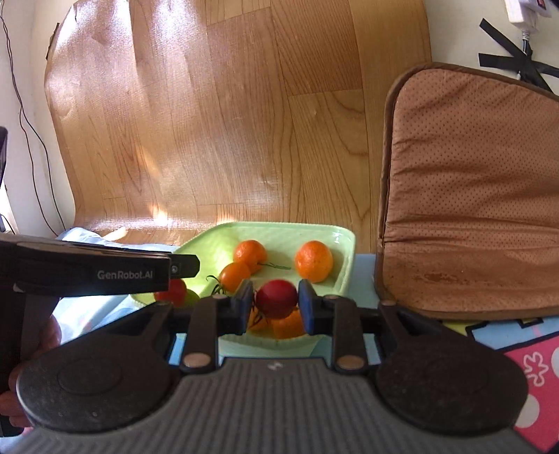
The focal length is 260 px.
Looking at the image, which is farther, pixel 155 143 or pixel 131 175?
pixel 131 175

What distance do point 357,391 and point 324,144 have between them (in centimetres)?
30.3

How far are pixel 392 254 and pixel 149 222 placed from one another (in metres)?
0.415

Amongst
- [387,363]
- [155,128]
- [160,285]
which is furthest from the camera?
[155,128]

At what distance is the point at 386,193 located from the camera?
304mm

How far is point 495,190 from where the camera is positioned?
0.241 m

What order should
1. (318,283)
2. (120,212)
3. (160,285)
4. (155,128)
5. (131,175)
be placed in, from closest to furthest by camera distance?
(160,285) < (318,283) < (155,128) < (131,175) < (120,212)

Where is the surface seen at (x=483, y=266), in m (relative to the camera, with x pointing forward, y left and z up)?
(0.217, -0.234, -0.047)

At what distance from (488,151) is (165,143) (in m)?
0.454

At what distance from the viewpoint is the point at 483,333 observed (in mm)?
150

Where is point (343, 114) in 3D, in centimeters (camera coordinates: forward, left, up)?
(28.4, -8.5, 13.1)

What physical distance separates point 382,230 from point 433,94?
0.184 meters

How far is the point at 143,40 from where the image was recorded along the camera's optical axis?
11.76 inches

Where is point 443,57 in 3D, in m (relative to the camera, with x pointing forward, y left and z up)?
(0.213, -0.204, 0.199)

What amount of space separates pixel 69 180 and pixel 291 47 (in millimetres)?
618

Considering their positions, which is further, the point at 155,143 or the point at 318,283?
the point at 155,143

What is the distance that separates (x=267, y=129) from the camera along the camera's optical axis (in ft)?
1.044

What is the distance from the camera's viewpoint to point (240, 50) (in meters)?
0.267

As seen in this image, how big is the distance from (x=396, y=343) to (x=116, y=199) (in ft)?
1.838

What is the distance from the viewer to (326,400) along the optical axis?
0.144 feet

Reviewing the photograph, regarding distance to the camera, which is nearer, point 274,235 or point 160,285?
point 160,285

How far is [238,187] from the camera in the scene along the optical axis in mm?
378

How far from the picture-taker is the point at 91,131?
1.370ft
